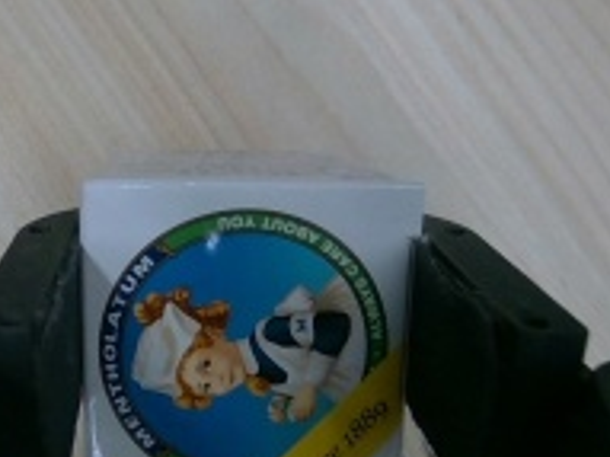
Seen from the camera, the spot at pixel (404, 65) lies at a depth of 8 in.
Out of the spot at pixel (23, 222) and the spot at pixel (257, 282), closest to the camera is the spot at pixel (257, 282).
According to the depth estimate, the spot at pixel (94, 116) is 7 in from the camera.
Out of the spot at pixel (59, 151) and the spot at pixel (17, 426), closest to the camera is the spot at pixel (17, 426).
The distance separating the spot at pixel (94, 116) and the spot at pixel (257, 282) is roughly 4 in.
